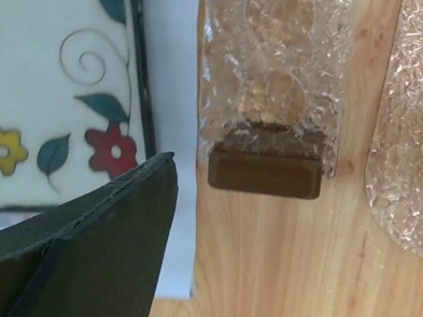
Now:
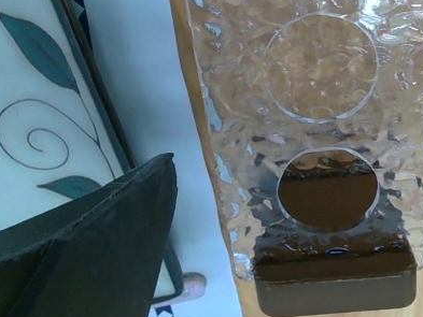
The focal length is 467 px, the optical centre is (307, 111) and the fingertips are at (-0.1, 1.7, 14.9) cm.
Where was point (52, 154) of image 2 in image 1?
[92, 73]
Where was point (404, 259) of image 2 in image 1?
[313, 163]
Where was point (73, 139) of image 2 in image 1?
[111, 62]
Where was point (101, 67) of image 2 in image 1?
[145, 18]
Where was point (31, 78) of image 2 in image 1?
[97, 14]
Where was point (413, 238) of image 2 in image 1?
[328, 150]
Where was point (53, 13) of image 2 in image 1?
out of view
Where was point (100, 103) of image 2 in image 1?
[137, 40]
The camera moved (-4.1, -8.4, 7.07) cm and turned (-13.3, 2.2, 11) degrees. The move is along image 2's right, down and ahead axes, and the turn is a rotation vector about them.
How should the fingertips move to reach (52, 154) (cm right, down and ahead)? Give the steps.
Same point in image 1: (92, 73)
Lens distortion: small
Without the rotation = (92, 73) rotated by (13.3, -2.2, -11) degrees = (47, 6)
Shift in y = 6 - 154 = -148 px
Pixels from centre = 6 - 111 = -105 px
Depth = (focal length * move down - pixels from centre * move ahead) / shift = (467 * (-8.4) - (-105) * 7.07) / (-148) = (-3922.8 - (-742.35)) / (-148) = -3180.45 / (-148) = 21.5 cm
Right of the camera ≈ -11.9 cm
Down from the camera ≈ 2.0 cm
From the fingertips = (right, down, depth) - fingertips = (-11.9, 2.0, 21.5) - (-0.1, 1.7, 14.9) = (-11.8, 0.3, 6.6) cm
Would the fingertips close on that exact spot? no
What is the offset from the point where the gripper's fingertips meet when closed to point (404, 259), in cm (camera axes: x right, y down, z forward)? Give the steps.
Same point in image 1: (313, 163)
Lens distortion: small
Without the rotation = (313, 163) rotated by (13.3, -2.2, -11) degrees = (294, 54)
Shift in y = 54 - 259 = -205 px
Pixels from centre = 54 - 111 = -57 px
Depth = (focal length * move down - pixels from centre * move ahead) / shift = (467 * (-8.4) - (-57) * 7.07) / (-205) = (-3922.8 - (-402.99)) / (-205) = -3519.81 / (-205) = 17.2 cm
Right of the camera = (x - centre x) * depth / focal length = (404 - 307) * 17.2 / 467 = 3.6 cm
Down from the camera = (y - centre y) * depth / focal length = (259 - 111) * 17.2 / 467 = 5.5 cm
From the fingertips = (right, down, depth) - fingertips = (3.6, 5.5, 17.2) - (-0.1, 1.7, 14.9) = (3.7, 3.8, 2.3) cm
Would the fingertips close on that exact spot? no
